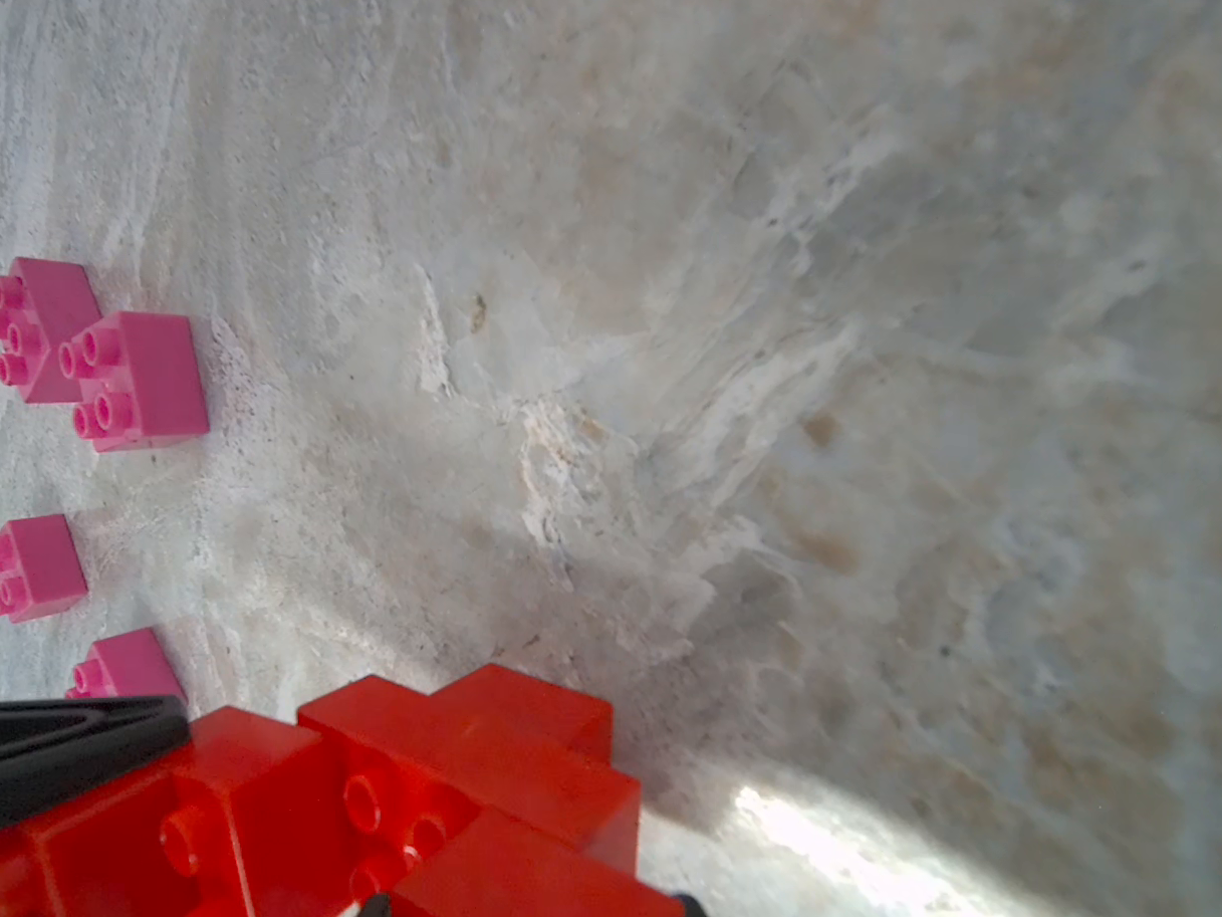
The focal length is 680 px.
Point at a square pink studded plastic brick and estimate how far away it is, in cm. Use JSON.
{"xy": [132, 359], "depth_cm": 18.1}
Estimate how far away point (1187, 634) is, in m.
0.081
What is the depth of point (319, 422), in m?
0.168
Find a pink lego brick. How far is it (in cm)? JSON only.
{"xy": [31, 559], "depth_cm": 25.7}
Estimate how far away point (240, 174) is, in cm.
17.0
